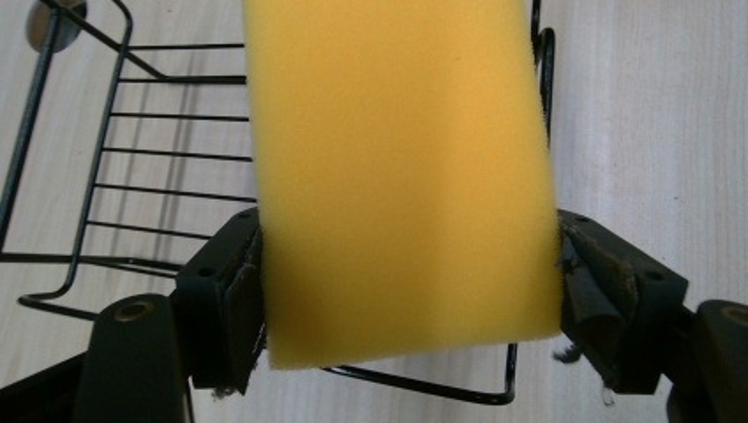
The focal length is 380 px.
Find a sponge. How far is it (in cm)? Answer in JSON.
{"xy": [408, 222], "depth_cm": 8.6}
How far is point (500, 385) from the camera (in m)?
0.160
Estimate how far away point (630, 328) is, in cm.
6.8
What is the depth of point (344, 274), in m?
0.084
